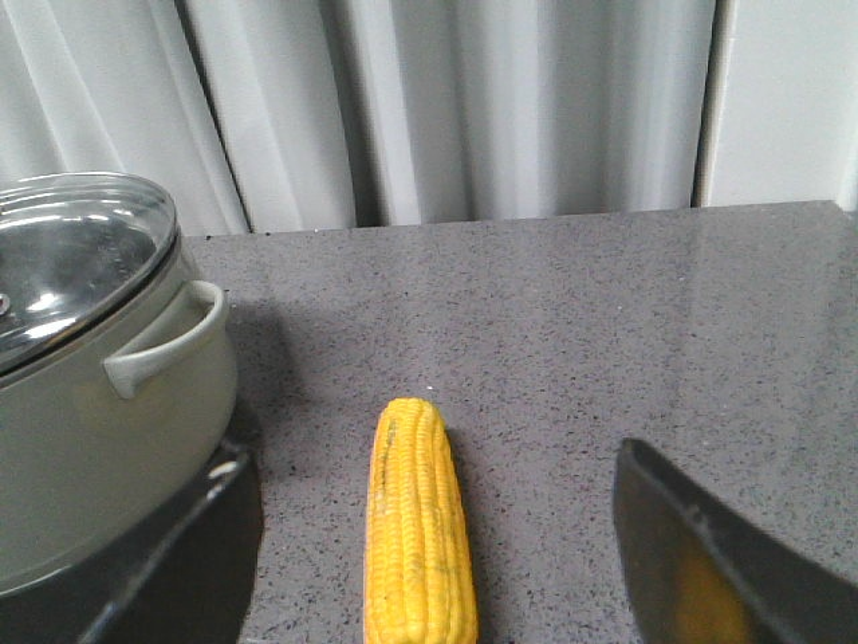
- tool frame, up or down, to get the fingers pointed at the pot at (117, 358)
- down
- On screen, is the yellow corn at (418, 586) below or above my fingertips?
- below
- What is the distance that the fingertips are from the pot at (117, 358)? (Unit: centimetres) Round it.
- 24 cm
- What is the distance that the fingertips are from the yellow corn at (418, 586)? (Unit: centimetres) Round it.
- 18 cm
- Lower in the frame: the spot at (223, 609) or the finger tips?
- the spot at (223, 609)
